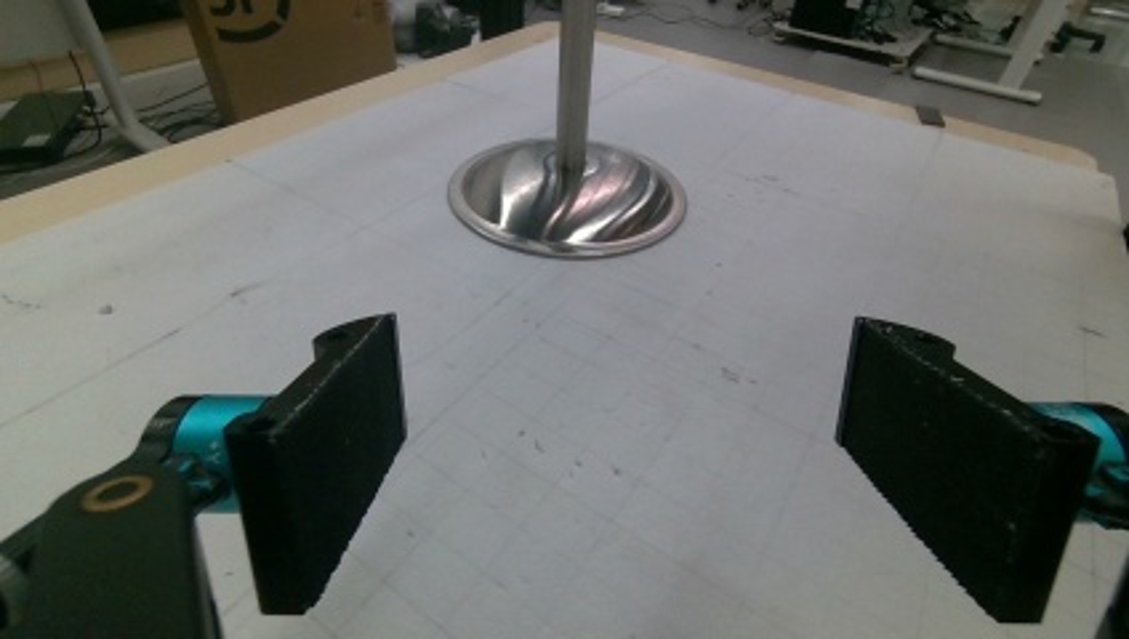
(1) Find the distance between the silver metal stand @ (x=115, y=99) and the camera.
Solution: It's about 156.3 cm away.
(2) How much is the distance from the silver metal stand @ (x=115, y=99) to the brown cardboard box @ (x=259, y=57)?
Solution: Close to 40.8 cm.
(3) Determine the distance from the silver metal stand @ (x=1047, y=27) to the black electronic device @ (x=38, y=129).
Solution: Roughly 368.2 cm.
